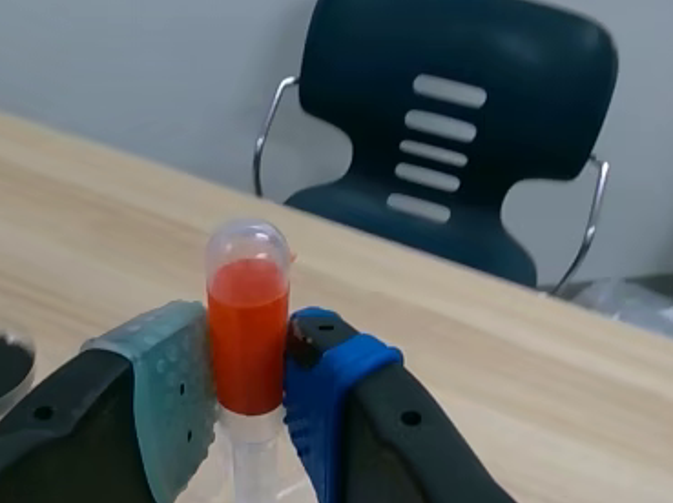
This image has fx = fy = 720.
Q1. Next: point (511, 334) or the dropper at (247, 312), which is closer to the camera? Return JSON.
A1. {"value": "dropper at (247, 312)"}

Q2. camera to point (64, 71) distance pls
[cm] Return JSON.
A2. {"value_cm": 109.7}

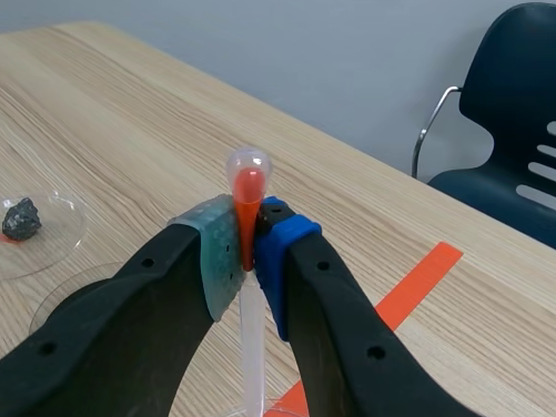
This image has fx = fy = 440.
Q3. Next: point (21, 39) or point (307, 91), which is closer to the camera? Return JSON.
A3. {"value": "point (21, 39)"}

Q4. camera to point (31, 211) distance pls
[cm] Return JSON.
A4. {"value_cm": 31.9}

